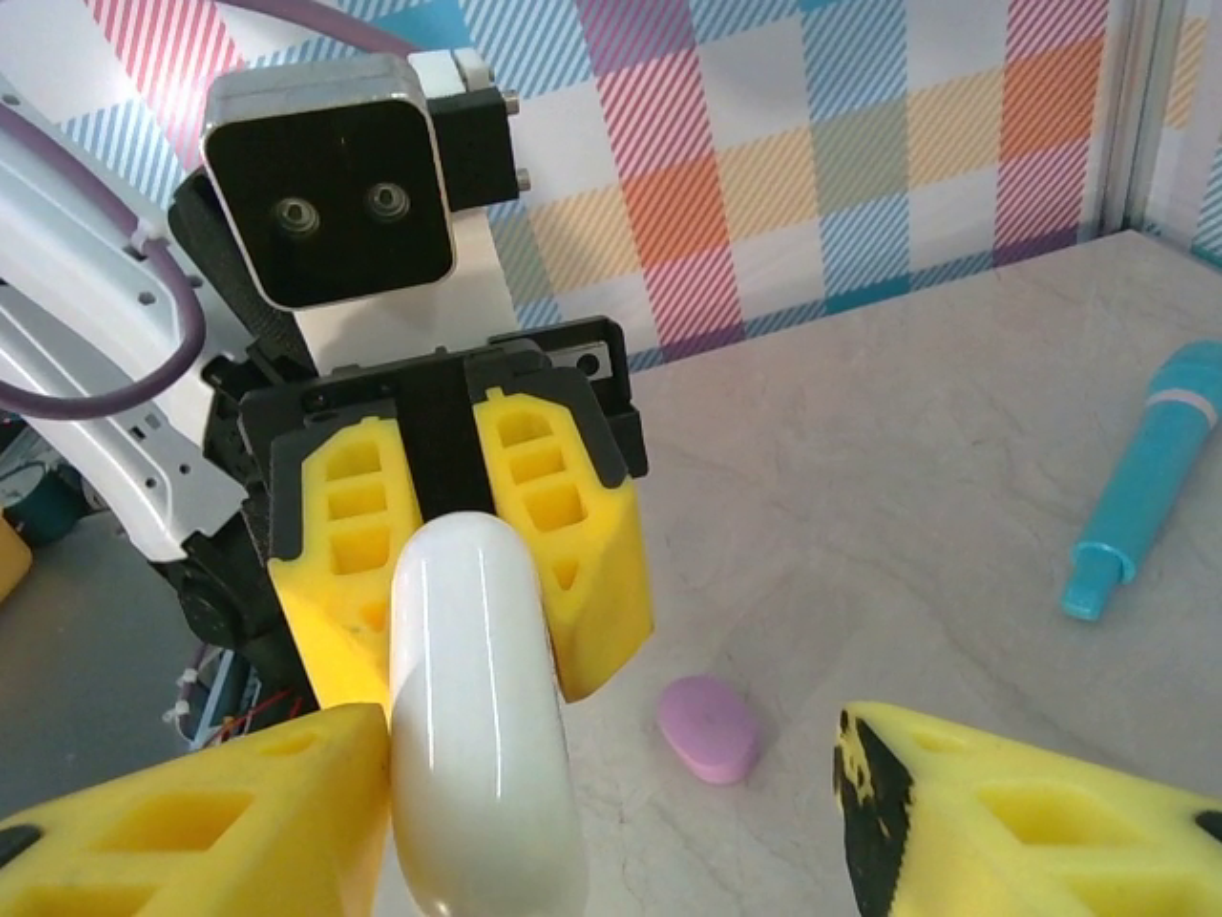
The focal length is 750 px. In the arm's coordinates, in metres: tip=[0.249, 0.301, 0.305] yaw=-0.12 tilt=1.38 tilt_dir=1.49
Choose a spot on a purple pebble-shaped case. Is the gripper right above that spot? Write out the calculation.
Purple pebble-shaped case: at (709, 728)
Going straight down, the gripper lands: below the picture
Error right in the picture: about -0.005 m
Error up in the picture: about 0.171 m
Picture right, in the arm's axes = (cos(yaw), sin(yaw)) = (cos(-0.12), sin(-0.12)) = (0.993, -0.120)
Picture up, in the arm's axes = (-sin(yaw), cos(yaw)) = (0.120, 0.993)
Move = error right * picture right + error up * picture up = -0.005 * (0.993, -0.120) + 0.171 * (0.120, 0.993) = (0.016, 0.170) m
New position = tip + move = (0.249, 0.301) + (0.016, 0.170) = (0.265, 0.471) m
Length of the move = sqrt(0.016^2 + 0.170^2) = 0.171 m
Lined up (within 0.02 m)? 0.171 >= 0.02, so no
